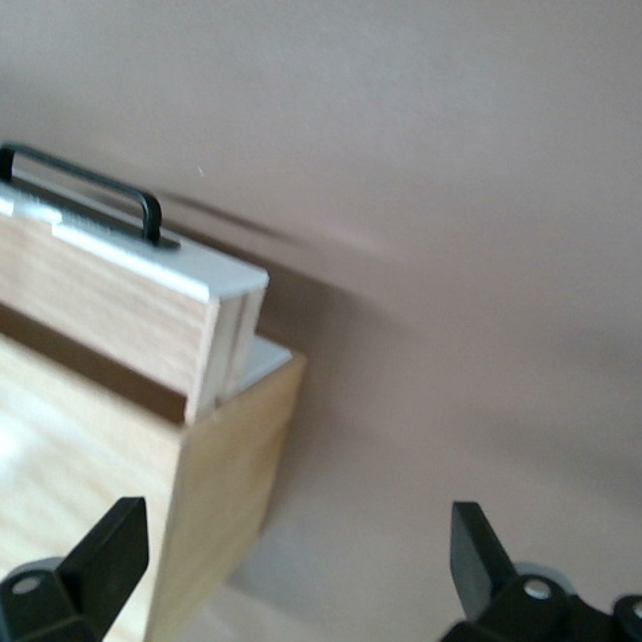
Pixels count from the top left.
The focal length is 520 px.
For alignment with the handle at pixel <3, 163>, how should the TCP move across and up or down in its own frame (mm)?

Go 263 mm left and 160 mm up.

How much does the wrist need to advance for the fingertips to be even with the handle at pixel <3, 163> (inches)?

About 11 in.

